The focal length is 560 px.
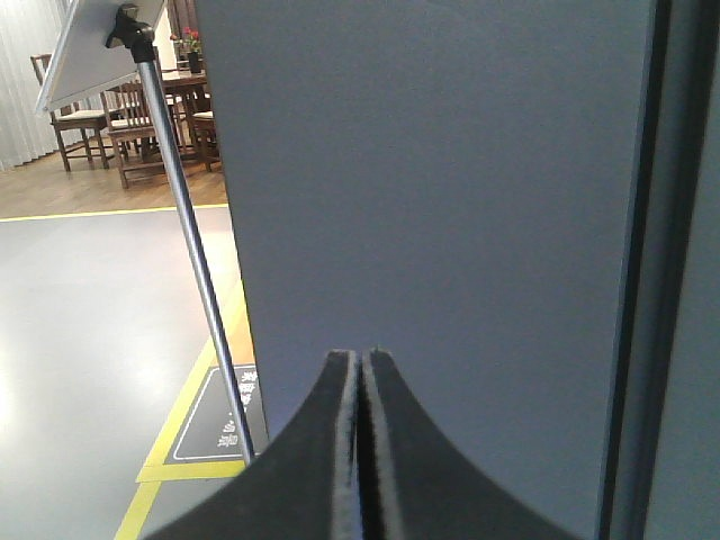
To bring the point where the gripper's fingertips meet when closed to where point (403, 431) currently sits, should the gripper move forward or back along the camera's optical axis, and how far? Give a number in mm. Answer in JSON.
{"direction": "back", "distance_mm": 36}

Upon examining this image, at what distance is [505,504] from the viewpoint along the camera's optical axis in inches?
2.65

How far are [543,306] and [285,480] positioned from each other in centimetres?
53.6

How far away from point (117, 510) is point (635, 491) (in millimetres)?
1168

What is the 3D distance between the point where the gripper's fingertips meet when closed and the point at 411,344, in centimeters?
47.3

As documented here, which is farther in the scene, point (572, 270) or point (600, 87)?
point (572, 270)

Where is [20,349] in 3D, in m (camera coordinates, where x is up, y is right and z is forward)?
(-0.337, -1.233, 2.033)

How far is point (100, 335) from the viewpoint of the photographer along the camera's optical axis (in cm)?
204.6

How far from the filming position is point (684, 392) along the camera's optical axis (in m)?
0.59

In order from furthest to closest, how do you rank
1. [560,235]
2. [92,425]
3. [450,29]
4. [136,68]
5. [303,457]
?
[92,425] > [136,68] > [560,235] > [450,29] > [303,457]

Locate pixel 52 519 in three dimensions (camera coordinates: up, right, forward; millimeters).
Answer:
(-625, -735, 1335)

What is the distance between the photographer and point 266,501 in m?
0.07

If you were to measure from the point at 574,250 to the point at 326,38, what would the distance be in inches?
12.02

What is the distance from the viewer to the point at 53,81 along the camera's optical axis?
2.214 ft

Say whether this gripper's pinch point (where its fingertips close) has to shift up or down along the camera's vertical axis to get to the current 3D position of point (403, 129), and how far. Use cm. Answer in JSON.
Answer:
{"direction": "up", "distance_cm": 14.4}

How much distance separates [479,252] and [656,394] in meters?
0.25

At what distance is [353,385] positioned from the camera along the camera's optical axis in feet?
0.33

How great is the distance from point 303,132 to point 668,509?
59.5cm

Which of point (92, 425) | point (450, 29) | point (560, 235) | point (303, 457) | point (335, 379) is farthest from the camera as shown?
point (92, 425)

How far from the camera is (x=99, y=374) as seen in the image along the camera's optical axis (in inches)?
72.52

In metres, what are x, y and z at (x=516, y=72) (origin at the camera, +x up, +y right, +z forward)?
(0.159, 0.134, 0.484)

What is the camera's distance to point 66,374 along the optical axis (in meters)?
1.87

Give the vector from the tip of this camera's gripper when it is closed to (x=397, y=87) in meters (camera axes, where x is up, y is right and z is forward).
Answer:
(0.178, 0.031, 0.370)

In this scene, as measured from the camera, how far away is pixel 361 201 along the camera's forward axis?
0.53 m

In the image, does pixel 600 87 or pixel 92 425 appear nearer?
pixel 600 87

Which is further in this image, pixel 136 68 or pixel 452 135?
pixel 136 68

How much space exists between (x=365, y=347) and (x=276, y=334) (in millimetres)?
94
